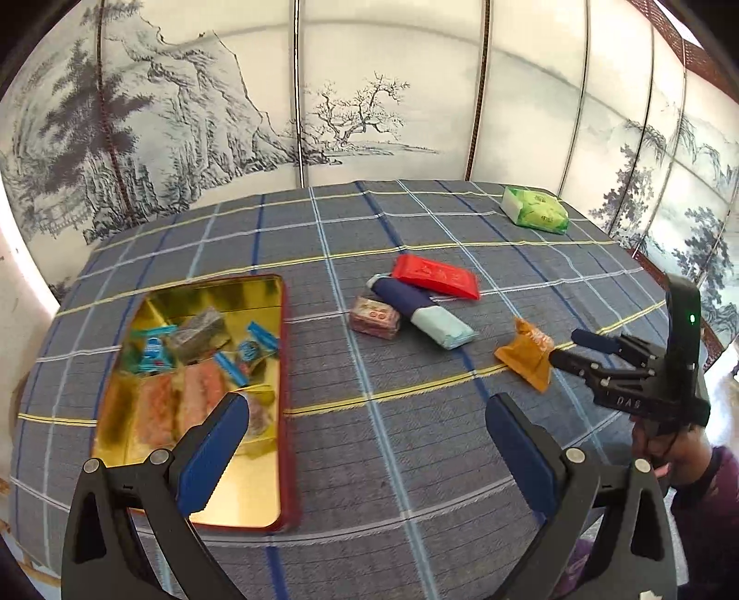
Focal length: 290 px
Physically, the small pink-brown block is about 2 inches in length.
The distance between the lens and the red toffee tin is 7 inches.
The real-world distance between the grey packet seen at (197, 331) and the red toffee tin seen at (262, 478) is approximately 6 inches.
